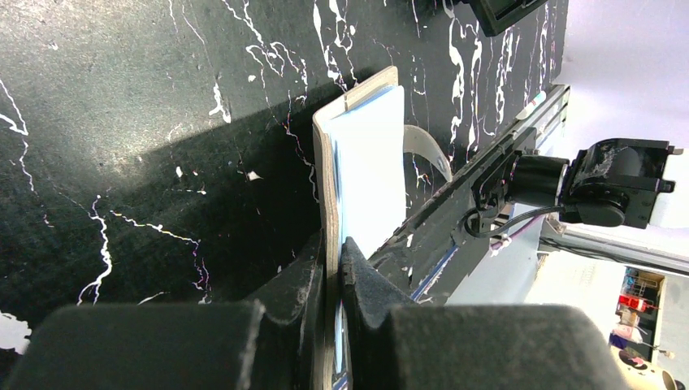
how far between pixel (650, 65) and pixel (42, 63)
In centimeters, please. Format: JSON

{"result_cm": 70.5}

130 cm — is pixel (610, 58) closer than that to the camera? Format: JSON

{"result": true}

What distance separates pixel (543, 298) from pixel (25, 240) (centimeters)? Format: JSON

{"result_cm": 83.0}

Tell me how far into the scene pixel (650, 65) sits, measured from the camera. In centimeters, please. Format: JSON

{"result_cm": 51.5}

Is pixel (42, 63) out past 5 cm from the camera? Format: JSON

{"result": true}

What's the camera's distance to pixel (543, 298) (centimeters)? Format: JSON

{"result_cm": 72.2}

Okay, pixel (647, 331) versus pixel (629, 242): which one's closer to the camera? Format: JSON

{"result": "pixel (629, 242)"}

